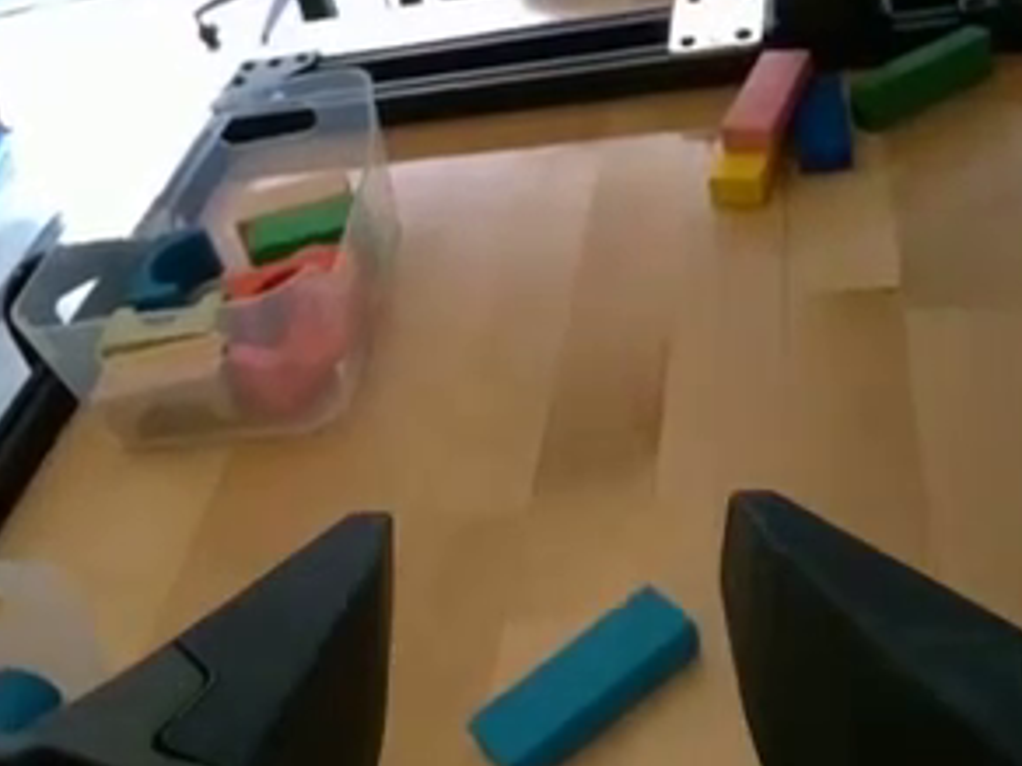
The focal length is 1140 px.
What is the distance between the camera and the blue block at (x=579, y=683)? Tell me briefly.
The distance from the camera to the blue block at (x=579, y=683) is 0.353 meters.
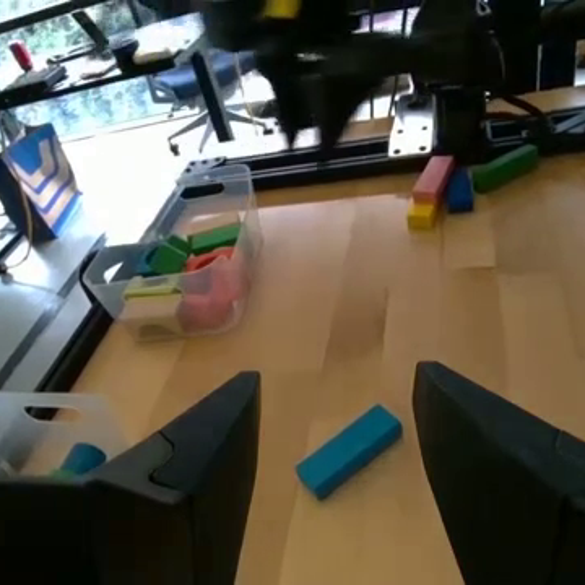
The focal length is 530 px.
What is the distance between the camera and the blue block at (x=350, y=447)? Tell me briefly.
The distance from the camera to the blue block at (x=350, y=447) is 0.354 meters.
